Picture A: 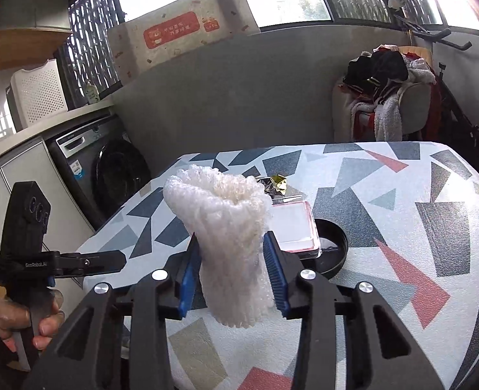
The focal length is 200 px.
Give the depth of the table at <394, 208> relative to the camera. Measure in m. 0.235 metres
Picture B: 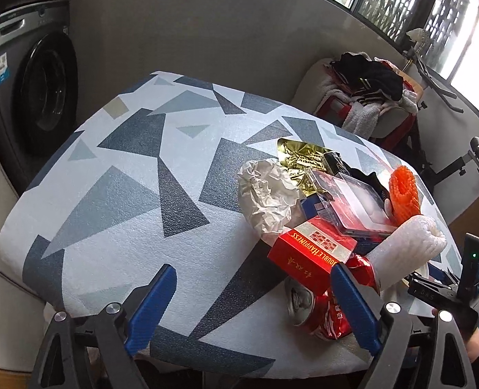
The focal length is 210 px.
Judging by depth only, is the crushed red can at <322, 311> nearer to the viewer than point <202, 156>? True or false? true
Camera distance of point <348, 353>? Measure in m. 0.163 metres
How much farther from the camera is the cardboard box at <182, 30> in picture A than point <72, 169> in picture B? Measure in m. 0.687 metres
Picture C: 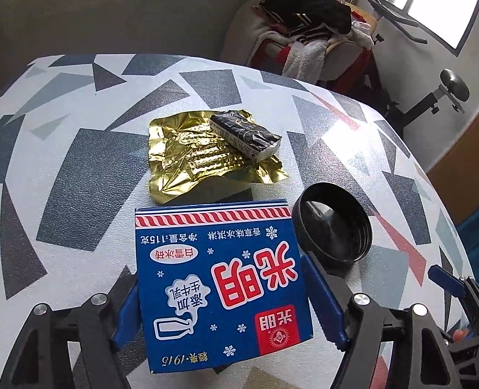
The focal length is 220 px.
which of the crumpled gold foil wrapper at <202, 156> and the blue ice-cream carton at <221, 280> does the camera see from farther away the crumpled gold foil wrapper
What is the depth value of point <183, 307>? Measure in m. 0.085 metres
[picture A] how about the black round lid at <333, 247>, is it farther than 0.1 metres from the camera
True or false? true
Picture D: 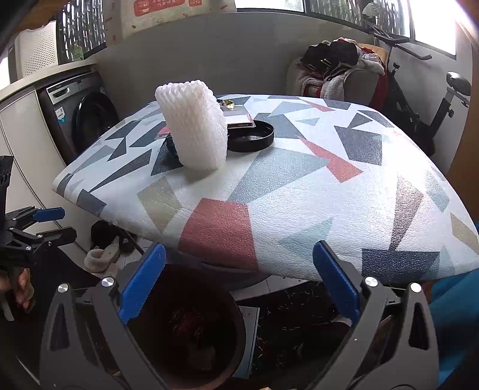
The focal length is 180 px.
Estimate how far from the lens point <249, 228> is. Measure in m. 0.177 metres
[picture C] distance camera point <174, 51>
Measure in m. 0.919 metres
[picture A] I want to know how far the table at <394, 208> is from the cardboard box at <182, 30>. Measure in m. 1.422 metres
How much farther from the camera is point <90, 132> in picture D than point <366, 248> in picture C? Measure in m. 0.612 metres
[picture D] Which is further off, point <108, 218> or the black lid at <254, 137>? the black lid at <254, 137>
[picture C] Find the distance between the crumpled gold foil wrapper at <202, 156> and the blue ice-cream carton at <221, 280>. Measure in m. 0.133 metres
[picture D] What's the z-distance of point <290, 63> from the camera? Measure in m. 1.071 metres
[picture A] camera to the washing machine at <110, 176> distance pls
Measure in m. 0.925 metres
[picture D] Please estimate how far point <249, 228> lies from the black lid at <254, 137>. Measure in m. 0.172 metres
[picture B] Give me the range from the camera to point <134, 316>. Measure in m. 0.066 metres
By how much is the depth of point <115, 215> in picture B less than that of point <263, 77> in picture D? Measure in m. 0.924 metres
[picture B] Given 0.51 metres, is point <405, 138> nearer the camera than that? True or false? false
